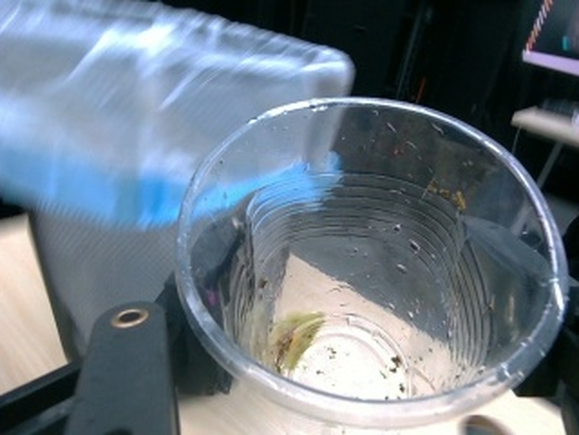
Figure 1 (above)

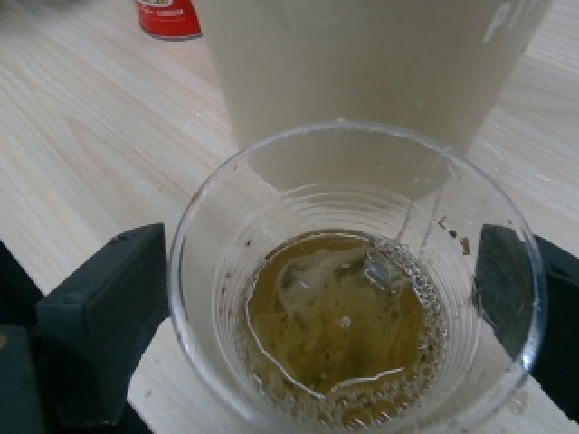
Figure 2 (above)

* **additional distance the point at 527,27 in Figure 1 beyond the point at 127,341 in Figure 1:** 1373 mm
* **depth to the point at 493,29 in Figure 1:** 1451 mm
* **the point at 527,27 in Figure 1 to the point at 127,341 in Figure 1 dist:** 1821 mm
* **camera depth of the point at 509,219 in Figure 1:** 89 mm
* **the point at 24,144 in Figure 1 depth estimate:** 189 mm
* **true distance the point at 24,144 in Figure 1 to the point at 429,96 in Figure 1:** 2022 mm
